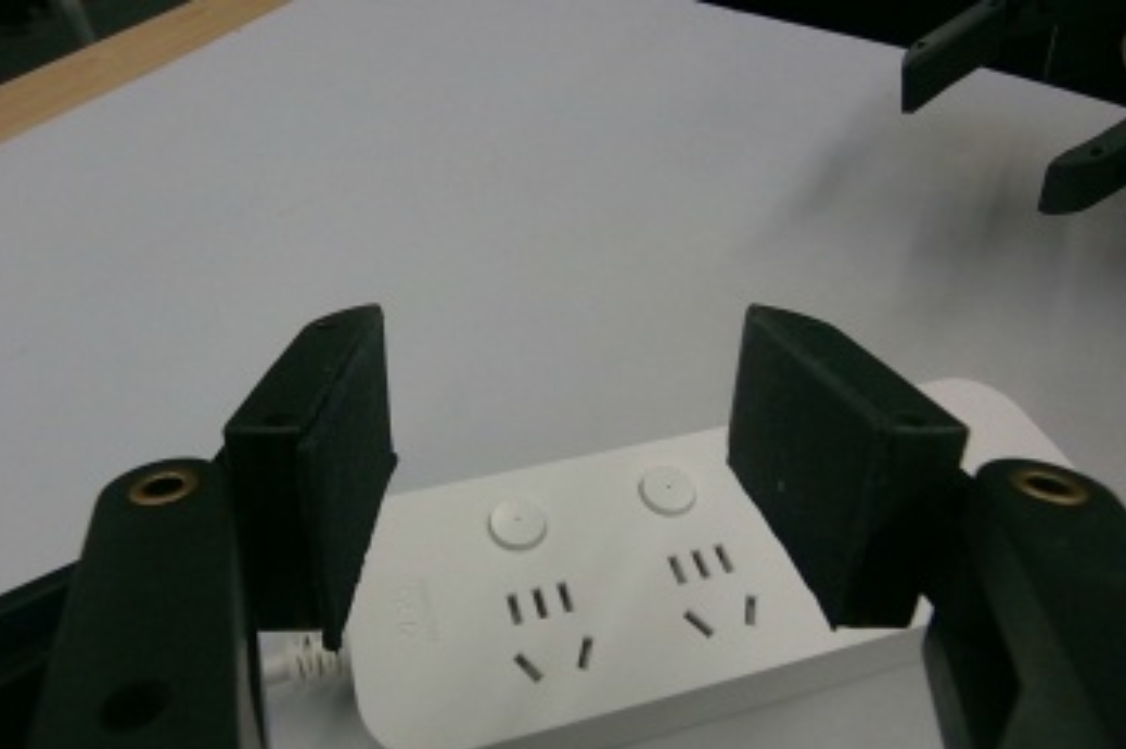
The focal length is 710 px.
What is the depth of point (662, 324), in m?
0.278
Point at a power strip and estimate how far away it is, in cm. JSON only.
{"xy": [587, 613], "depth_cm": 17.1}
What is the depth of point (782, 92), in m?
0.398
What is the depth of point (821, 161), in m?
0.352
